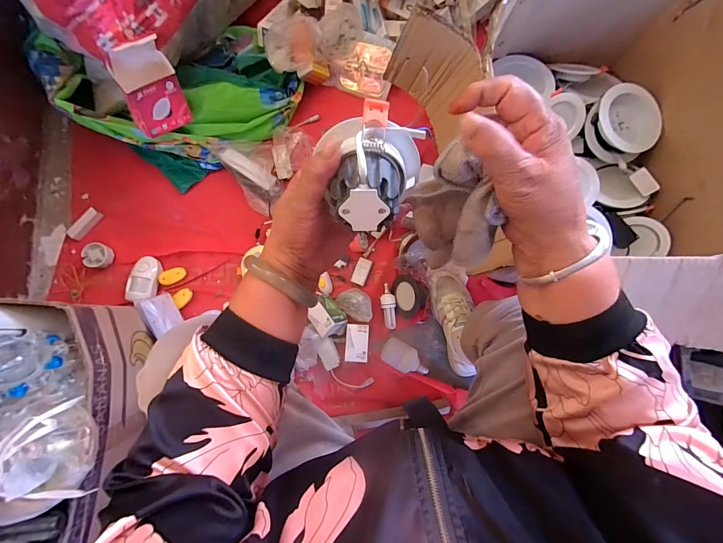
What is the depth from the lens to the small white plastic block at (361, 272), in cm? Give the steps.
Opposite edges: (366, 258), (356, 284)
Physical span across the line of sight ≈ 6.6 cm
Span in the image = √((366 − 356)² + (284 − 258)²) = 28 px
Focal length ≈ 340 px
Depth = focal length × physical span / span in the image = 340 × 6.6 / 28 = 80.1 cm
